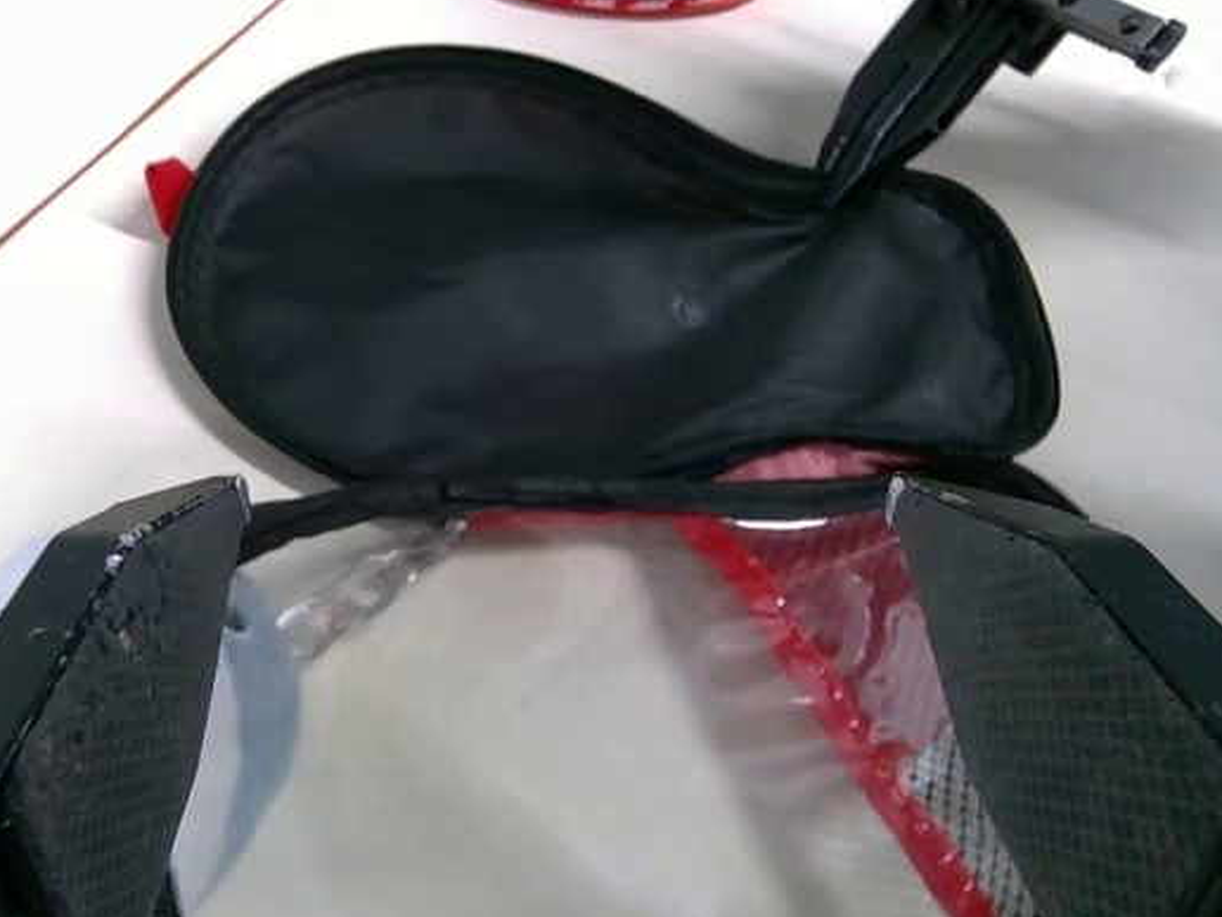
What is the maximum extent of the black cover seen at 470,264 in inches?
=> 10.9 inches end to end.
